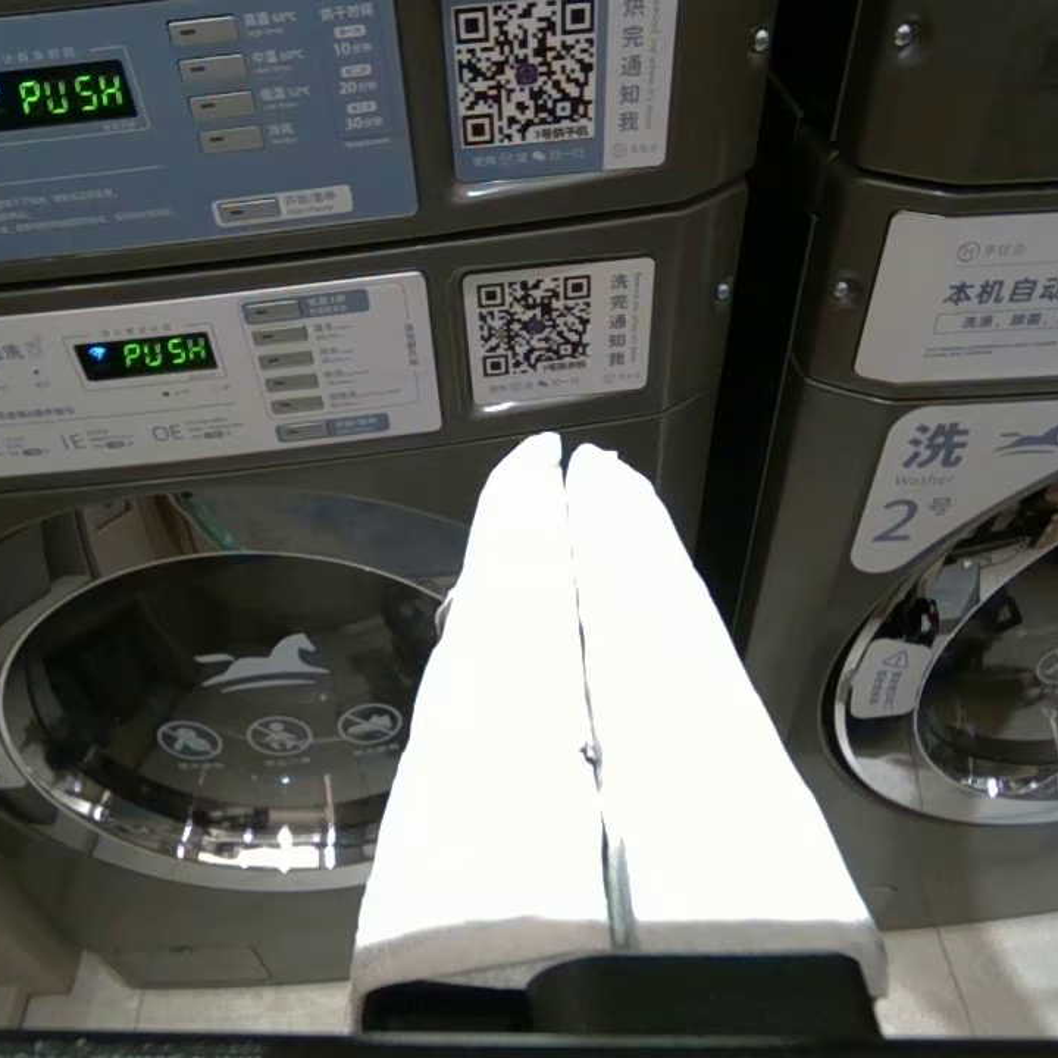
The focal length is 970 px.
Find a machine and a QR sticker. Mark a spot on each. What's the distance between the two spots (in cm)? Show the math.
Machine: pixel (72, 438), depth ≈ 54.6 cm
QR sticker: pixel (529, 100), depth ≈ 43.5 cm
Offset across the image ≈ 29.0 cm
Depth offset = 54.6 - 43.5 = 11.1 cm
Straight-line distance = sqrt(offset across the image^2 + depth offset^2) = sqrt(29.0^2 + 11.1^2) = 31.1 cm
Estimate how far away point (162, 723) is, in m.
0.790
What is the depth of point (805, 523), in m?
0.674
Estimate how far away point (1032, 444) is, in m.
0.603
